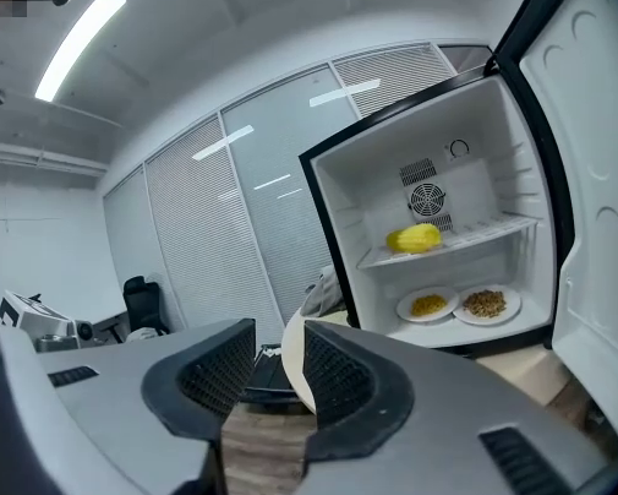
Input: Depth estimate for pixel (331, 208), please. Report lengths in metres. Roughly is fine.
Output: 0.36 m
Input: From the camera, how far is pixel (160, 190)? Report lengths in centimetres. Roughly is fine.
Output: 146 cm
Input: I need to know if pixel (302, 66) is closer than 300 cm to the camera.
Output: Yes
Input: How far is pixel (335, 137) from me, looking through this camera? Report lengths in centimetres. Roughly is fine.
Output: 31 cm
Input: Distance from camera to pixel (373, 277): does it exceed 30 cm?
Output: Yes
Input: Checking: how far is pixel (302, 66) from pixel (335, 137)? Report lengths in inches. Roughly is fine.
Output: 64 in
